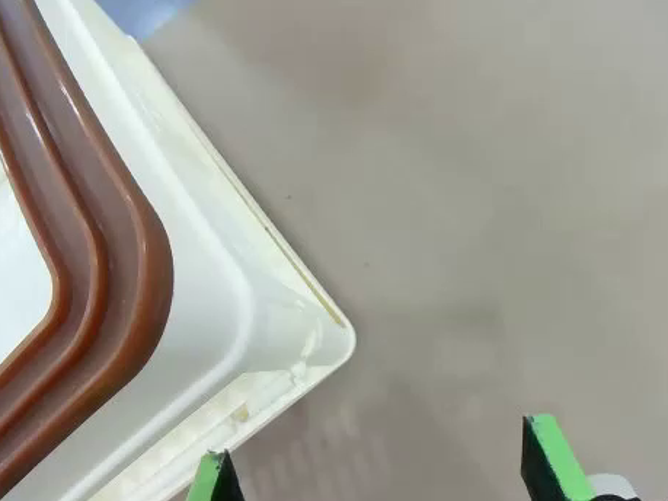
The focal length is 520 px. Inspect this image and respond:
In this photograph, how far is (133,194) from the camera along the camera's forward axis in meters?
0.073

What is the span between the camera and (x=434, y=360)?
0.257 metres

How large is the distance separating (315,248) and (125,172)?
20.3cm

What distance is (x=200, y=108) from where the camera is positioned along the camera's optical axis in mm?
306

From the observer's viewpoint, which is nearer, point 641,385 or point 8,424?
point 8,424

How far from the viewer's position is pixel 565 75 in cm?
27.7

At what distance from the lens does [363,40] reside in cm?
29.9

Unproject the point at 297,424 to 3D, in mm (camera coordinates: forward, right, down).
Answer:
(262, -20, 90)

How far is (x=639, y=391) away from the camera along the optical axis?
9.23 inches

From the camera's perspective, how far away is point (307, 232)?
0.279 meters

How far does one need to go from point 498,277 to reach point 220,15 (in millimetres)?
239

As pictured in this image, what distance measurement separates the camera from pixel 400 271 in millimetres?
268

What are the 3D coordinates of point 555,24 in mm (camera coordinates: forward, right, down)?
(286, 133, -143)

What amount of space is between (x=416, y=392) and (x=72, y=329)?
0.212 meters

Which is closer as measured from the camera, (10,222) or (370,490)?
(370,490)

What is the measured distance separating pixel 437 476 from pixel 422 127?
7.33 inches

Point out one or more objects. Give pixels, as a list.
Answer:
- Shopping basket [226,306]

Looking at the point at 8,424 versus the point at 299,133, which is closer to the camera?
the point at 8,424
